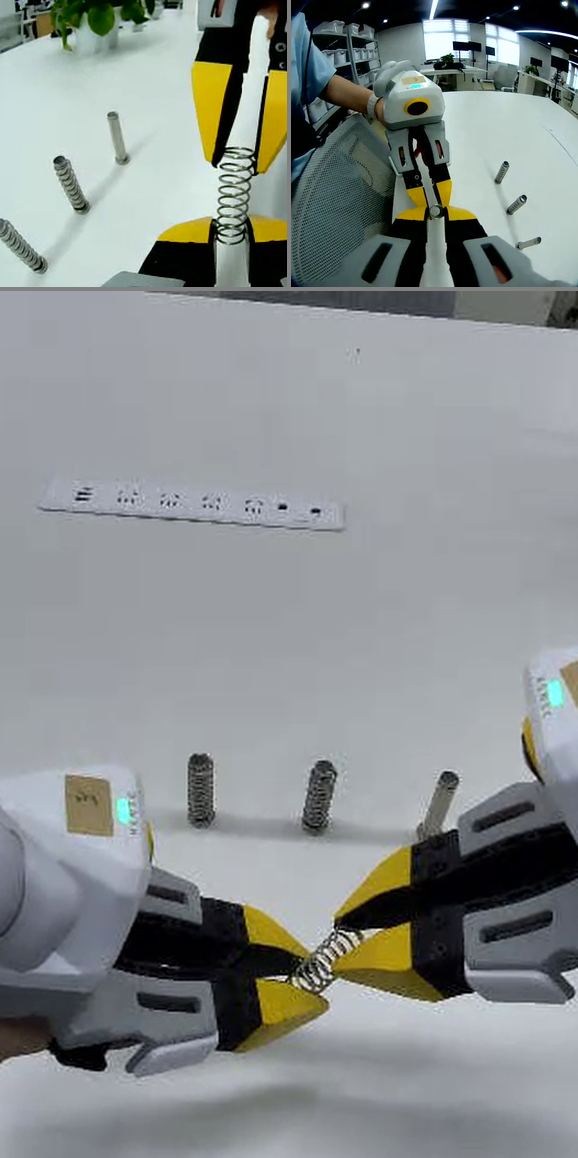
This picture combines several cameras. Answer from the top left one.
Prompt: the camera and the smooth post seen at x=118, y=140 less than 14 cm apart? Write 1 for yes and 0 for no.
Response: 0

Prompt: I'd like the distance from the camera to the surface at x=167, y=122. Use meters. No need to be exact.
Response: 0.32 m

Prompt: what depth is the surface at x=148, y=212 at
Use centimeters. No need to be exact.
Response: 20 cm

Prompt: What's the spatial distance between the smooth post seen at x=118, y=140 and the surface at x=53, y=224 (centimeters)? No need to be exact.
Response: 11 cm

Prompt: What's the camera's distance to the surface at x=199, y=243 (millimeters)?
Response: 83 mm

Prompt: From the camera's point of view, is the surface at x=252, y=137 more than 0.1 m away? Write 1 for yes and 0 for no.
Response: 1

